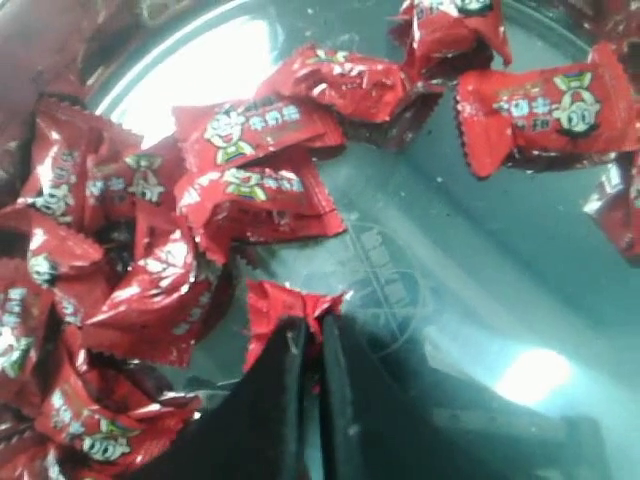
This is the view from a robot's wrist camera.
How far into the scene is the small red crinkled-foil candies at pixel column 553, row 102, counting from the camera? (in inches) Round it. 5 inches.
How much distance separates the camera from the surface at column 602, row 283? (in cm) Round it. 13 centimeters.
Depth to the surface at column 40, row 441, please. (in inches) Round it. 5 inches.
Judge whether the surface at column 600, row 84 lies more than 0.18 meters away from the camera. No.
